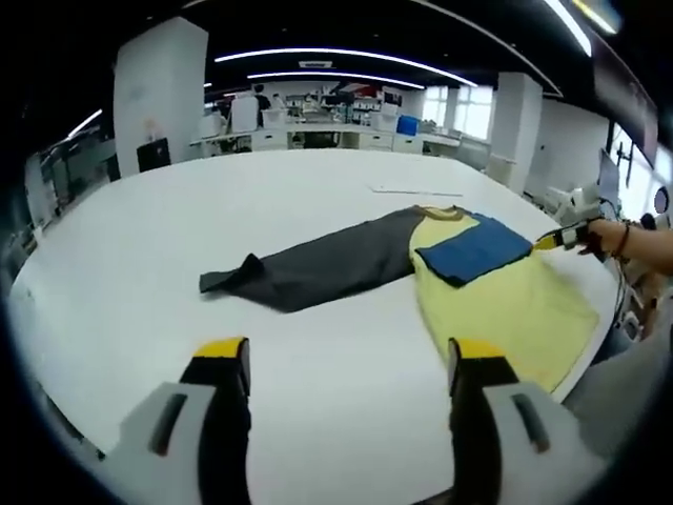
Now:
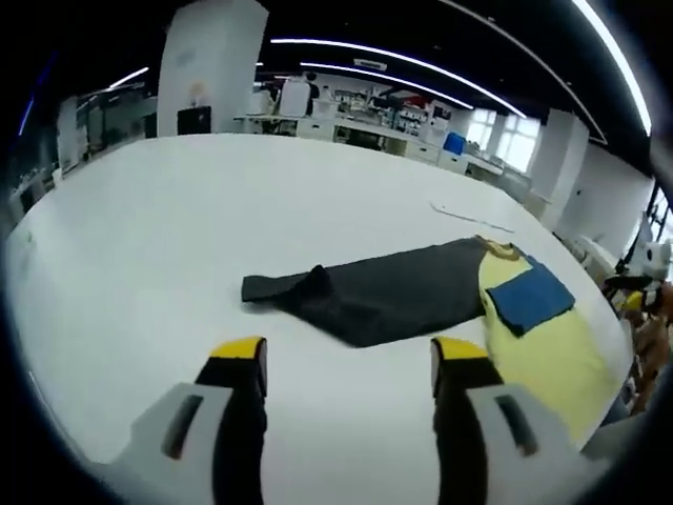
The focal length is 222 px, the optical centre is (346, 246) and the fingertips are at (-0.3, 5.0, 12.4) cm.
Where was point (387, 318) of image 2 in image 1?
[315, 287]
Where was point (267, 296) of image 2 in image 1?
[214, 286]
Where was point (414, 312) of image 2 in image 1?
[341, 279]
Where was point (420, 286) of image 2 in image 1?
[346, 257]
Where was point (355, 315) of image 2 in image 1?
[287, 288]
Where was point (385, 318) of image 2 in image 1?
[313, 287]
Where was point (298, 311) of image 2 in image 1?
[241, 293]
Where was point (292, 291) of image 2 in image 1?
[231, 279]
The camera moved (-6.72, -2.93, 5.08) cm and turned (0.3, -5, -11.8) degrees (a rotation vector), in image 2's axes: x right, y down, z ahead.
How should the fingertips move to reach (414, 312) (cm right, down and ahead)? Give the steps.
Match in image 1: (341, 279)
Lens distortion: too large to triangulate
Depth by eye ≈ 22.4 cm
Right of the camera ≈ 7.4 cm
Down from the camera ≈ 7.1 cm
Offset = (right, down, depth) - fingertips = (7.4, 7.1, 22.4) - (-0.3, 5.0, 12.4) = (7.7, 2.1, 10.0) cm
Would closing now pinch that exact spot? no
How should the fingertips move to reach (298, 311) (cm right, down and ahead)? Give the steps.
Match in image 1: (241, 293)
Lens distortion: too large to triangulate
Depth by eye ≈ 20.5 cm
Right of the camera ≈ -4.7 cm
Down from the camera ≈ 6.3 cm
Offset = (right, down, depth) - fingertips = (-4.7, 6.3, 20.5) - (-0.3, 5.0, 12.4) = (-4.4, 1.3, 8.1) cm
Would closing now pinch that exact spot? no
